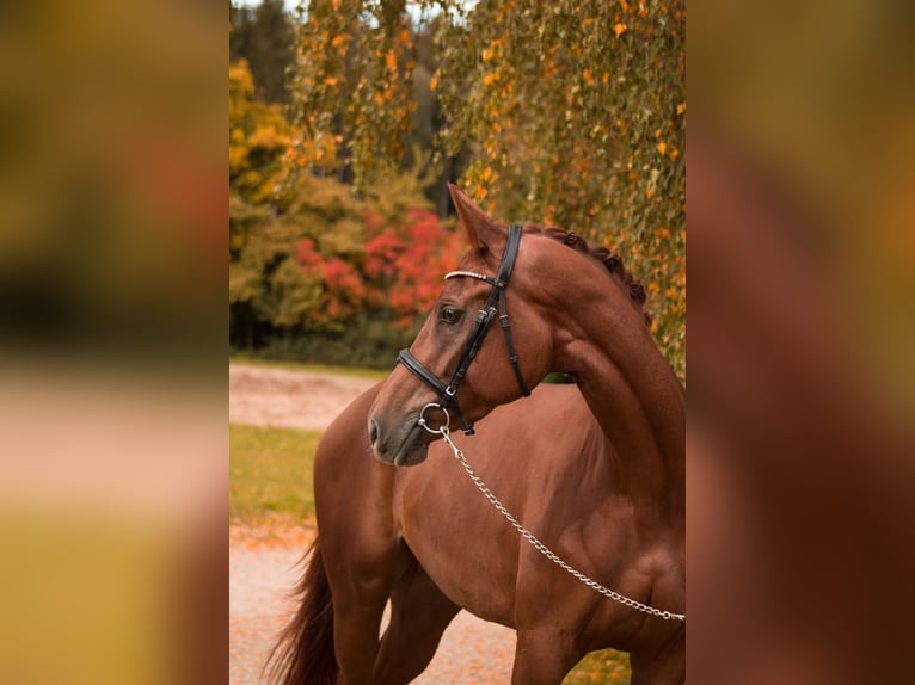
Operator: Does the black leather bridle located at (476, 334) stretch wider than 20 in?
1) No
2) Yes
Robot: 1) No
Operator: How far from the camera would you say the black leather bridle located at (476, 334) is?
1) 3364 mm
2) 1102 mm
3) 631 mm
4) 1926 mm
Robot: 1) 3364 mm
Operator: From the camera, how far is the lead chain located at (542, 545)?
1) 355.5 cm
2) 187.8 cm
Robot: 1) 355.5 cm
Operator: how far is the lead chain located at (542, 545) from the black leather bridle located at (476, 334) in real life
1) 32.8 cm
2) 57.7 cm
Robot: 2) 57.7 cm
